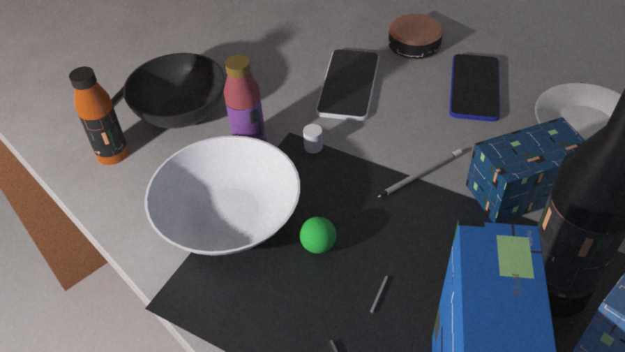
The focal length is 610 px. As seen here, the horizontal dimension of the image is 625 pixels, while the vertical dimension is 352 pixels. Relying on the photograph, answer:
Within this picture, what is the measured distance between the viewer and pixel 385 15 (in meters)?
1.06

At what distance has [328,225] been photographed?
0.70 meters

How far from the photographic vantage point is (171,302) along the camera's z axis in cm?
68.9

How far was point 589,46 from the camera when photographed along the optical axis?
234.2cm

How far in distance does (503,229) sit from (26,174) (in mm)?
1214

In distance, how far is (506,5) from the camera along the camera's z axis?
255.2 cm

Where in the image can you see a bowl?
[175,89]

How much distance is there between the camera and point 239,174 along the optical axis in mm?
803

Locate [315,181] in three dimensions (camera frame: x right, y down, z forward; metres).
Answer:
(0.004, 0.007, 0.804)

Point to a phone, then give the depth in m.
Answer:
[475, 88], 0.907 m

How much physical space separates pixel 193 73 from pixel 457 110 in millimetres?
397

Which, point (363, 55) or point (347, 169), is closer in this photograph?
point (347, 169)

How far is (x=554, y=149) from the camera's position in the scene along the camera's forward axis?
72.1 cm

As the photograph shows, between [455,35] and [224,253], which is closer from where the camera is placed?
[224,253]

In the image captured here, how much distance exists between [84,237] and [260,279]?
107.8 cm

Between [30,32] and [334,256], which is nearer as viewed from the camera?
[334,256]

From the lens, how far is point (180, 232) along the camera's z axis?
0.74 meters

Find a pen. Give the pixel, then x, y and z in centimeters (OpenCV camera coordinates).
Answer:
[421,172], at (14.2, -0.4, 79.8)

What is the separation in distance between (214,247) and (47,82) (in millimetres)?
453

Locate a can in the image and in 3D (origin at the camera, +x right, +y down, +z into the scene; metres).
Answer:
(415,36), at (0.161, -0.217, 0.954)

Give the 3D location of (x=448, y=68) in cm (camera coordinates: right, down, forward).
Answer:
(21.2, -16.7, 95.3)
